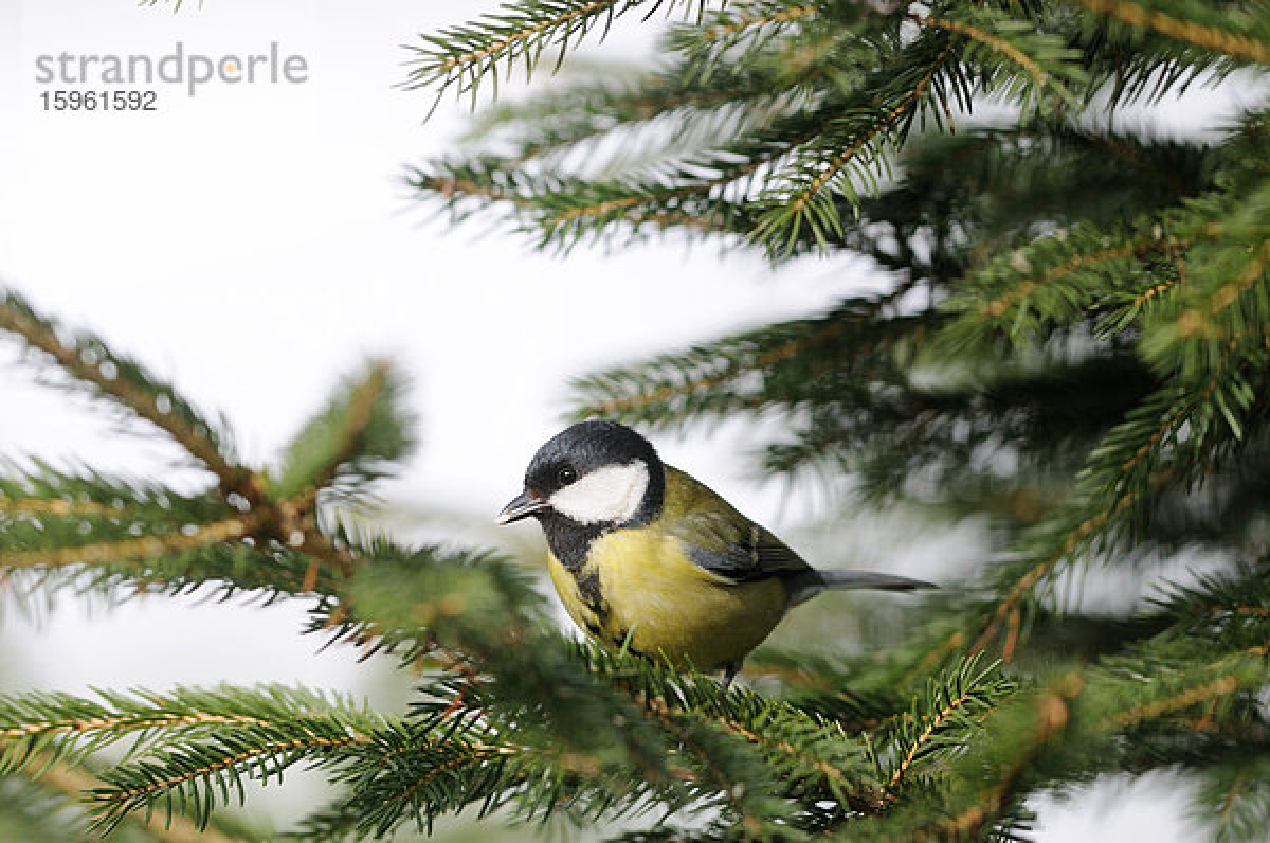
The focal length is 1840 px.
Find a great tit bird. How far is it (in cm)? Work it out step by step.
Location: (663, 553)
Edges: (528, 481), (926, 587)
Apparent size = sqrt((926 - 528)^2 + (587 - 481)^2) = 412 px
Physical size: about 11.5 cm
Distance from the camera = focal length * physical size / apparent size = 1840 * 11.5 / 412 = 51.4 cm
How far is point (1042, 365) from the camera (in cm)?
54.4
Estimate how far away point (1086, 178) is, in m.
0.518
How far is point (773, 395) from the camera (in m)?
0.523
